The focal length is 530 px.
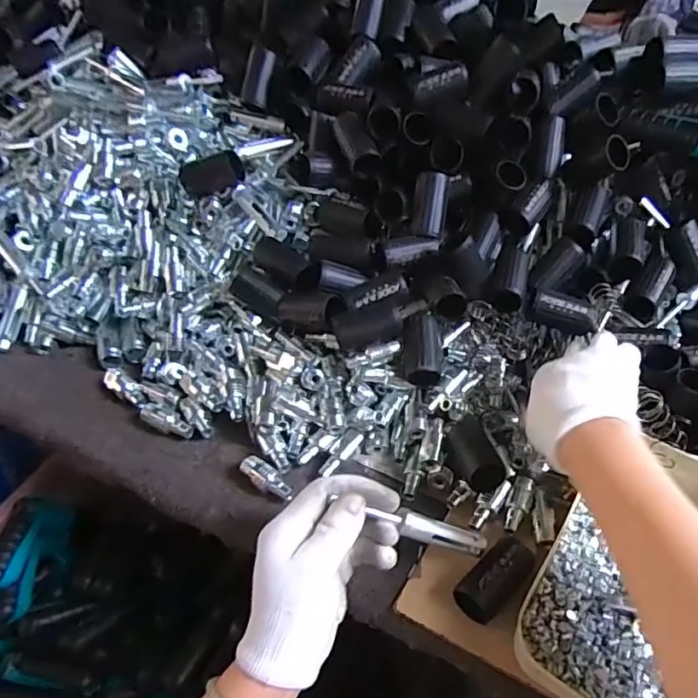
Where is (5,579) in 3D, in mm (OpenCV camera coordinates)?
(-402, 278, 667)

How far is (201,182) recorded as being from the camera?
2.265ft

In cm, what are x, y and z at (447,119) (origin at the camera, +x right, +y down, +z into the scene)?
(10.5, -23.0, 56.6)

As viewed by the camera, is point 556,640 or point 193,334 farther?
point 193,334

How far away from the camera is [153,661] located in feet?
2.240

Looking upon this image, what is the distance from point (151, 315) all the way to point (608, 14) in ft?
4.528

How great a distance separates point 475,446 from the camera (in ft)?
1.406

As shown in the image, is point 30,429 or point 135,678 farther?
point 135,678

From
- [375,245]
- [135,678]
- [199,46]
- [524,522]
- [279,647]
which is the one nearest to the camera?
[279,647]

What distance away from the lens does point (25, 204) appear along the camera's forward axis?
0.696 meters

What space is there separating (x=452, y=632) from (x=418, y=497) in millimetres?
122

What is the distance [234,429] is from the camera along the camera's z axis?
51.9cm

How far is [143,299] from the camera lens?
0.611 metres

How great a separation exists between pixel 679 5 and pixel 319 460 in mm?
1381

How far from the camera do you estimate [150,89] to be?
2.345 feet

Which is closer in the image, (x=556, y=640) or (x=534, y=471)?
(x=556, y=640)

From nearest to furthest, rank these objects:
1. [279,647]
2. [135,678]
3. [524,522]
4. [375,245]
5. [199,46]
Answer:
[279,647] → [524,522] → [375,245] → [135,678] → [199,46]

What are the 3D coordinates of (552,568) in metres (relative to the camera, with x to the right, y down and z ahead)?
(0.147, 0.159, 0.355)

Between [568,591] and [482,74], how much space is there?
0.519 m

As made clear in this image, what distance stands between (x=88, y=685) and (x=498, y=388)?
0.613 meters

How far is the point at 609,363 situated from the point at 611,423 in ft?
0.281

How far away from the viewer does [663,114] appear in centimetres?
52.7

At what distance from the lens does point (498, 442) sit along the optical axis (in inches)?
18.43
